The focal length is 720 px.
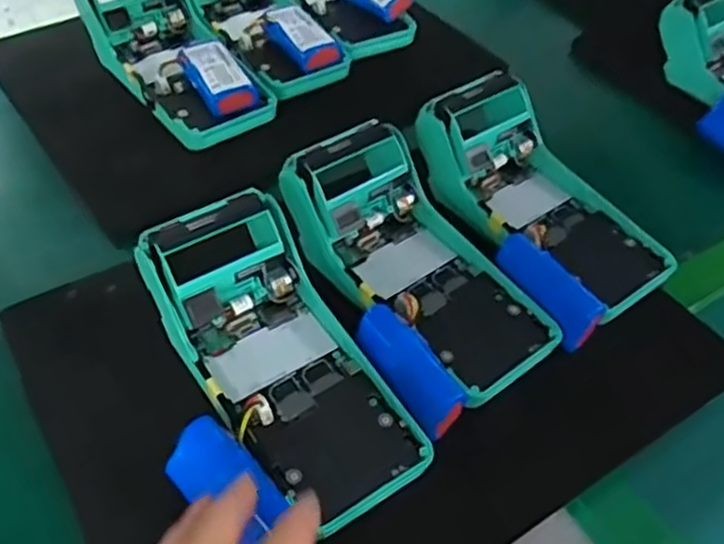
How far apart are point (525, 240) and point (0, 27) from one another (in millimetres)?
485

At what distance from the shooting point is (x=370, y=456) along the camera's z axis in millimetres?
341

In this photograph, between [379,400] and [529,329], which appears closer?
[379,400]

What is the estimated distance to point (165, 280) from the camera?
35.6 centimetres

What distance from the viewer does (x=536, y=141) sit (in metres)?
0.478

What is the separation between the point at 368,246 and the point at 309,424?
12.7 cm

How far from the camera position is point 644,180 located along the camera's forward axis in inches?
21.78

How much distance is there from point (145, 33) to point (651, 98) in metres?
0.405

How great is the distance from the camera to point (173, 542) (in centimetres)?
25.3

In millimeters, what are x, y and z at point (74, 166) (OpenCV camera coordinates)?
(-205, -76, 518)

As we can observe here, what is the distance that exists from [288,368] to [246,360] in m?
0.023

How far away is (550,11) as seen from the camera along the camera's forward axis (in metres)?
0.681

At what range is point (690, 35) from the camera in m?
0.558

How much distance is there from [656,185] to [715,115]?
70mm

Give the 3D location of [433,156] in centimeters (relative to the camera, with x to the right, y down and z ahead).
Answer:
(4.5, -7.3, 45.6)

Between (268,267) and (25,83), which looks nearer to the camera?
(268,267)

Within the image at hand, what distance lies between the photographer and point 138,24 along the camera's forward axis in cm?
53.7

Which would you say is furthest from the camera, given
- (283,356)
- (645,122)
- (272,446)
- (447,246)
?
(645,122)

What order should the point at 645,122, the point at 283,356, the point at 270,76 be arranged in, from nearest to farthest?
the point at 283,356, the point at 270,76, the point at 645,122

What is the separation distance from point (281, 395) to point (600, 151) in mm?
358

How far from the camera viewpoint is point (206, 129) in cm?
48.4

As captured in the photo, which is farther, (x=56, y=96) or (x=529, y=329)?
(x=56, y=96)

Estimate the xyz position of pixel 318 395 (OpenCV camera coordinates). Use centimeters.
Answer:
(-2.2, 6.2, 36.4)
